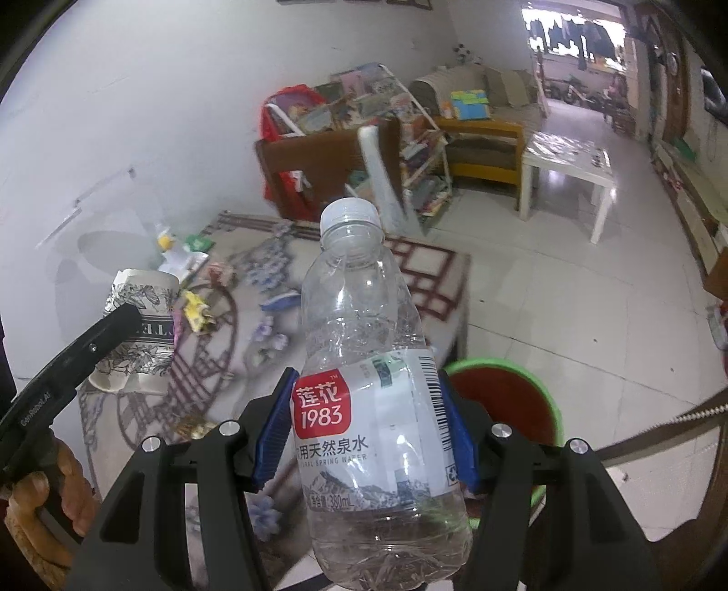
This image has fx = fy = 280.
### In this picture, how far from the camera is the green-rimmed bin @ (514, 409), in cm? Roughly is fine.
about 40 cm

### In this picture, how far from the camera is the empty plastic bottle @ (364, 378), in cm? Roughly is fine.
about 9 cm

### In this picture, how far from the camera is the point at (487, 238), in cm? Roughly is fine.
about 149 cm

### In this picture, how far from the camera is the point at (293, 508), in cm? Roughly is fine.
about 27 cm

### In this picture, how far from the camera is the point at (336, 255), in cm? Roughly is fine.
about 13 cm

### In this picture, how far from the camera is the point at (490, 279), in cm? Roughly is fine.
about 131 cm

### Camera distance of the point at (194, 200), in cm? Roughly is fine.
about 83 cm

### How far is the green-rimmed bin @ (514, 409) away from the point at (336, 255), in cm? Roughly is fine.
about 43 cm

